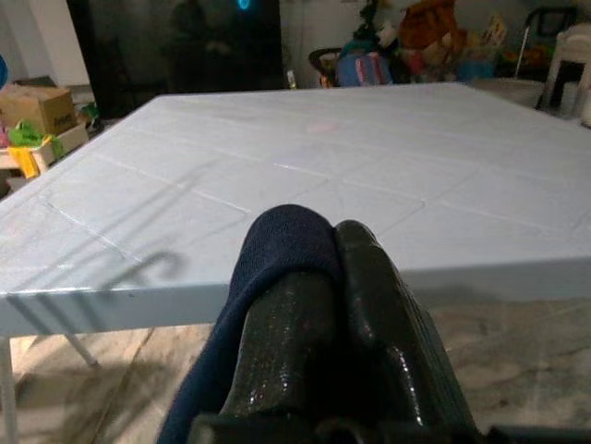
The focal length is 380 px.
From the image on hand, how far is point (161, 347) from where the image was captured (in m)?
1.075

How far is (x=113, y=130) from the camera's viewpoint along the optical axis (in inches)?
23.84

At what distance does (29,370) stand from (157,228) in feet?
3.421

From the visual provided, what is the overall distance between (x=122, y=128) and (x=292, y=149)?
0.329 metres

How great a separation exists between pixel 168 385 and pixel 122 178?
737mm

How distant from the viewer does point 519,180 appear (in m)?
0.350

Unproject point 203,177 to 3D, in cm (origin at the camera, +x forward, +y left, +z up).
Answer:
(39.9, 9.7, 4.3)

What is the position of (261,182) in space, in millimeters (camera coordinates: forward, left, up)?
(376, 33, 35)

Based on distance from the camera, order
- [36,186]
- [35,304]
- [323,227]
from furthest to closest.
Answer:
[36,186] > [35,304] > [323,227]

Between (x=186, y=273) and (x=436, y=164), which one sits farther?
(x=436, y=164)

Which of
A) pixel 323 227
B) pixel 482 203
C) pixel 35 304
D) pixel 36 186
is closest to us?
pixel 323 227

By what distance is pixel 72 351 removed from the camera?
1084 mm

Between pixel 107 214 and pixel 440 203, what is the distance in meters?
0.292

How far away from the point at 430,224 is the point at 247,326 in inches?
9.98

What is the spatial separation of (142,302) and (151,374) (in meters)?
0.876

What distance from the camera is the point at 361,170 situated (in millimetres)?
393

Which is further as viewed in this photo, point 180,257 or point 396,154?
point 396,154

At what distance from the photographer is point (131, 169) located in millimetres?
435

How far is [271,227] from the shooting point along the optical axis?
0.265ft

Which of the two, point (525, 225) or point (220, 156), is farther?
point (220, 156)

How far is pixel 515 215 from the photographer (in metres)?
0.294

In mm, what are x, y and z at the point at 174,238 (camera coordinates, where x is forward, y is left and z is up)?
(291, 94, -16)

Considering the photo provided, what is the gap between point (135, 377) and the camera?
98.8cm
